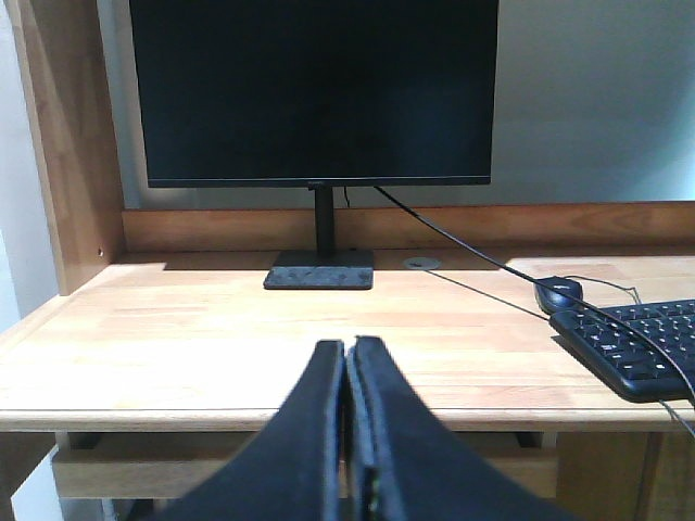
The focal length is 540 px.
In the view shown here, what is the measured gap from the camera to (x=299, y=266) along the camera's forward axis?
0.92 meters

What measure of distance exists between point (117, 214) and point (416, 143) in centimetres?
56.5

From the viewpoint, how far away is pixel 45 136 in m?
0.76

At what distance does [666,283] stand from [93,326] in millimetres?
840

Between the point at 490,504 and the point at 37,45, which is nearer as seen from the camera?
the point at 490,504

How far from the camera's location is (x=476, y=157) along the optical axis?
2.673ft

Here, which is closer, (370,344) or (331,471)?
(331,471)

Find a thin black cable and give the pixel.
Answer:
(460, 242)

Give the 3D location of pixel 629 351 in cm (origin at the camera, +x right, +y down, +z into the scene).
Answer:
(29.9, 11.7, 58.3)

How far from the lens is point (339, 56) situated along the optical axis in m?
0.79

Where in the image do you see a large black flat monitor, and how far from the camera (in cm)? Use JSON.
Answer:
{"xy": [316, 87], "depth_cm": 79.7}

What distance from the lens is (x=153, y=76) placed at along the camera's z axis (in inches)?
31.24

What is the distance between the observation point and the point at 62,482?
0.58 m

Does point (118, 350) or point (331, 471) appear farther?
point (118, 350)

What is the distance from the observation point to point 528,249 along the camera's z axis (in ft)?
3.29

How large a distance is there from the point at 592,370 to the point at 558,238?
18.34 inches

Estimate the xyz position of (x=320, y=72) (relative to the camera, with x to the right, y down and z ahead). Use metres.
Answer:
(-0.042, -0.249, 0.791)

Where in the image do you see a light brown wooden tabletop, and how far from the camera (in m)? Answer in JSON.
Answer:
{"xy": [196, 338], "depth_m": 0.685}

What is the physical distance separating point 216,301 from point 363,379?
73.1 centimetres

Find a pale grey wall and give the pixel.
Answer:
[598,98]

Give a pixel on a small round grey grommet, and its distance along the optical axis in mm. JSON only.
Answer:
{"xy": [422, 263], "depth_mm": 942}

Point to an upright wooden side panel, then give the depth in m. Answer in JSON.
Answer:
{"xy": [61, 140], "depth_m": 0.799}

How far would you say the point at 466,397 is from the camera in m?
0.55
